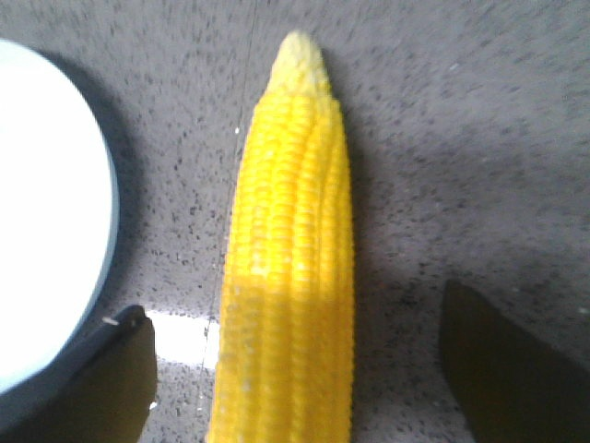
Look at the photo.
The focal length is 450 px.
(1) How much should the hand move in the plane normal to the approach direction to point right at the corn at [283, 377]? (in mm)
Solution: 6 millimeters left, then 27 millimeters down
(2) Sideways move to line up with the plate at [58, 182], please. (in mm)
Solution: 113 millimeters left
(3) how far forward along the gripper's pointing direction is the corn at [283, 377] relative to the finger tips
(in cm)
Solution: 1.6 centimeters
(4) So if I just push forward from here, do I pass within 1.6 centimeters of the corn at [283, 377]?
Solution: Nope
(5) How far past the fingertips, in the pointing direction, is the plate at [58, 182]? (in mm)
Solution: 107 millimeters
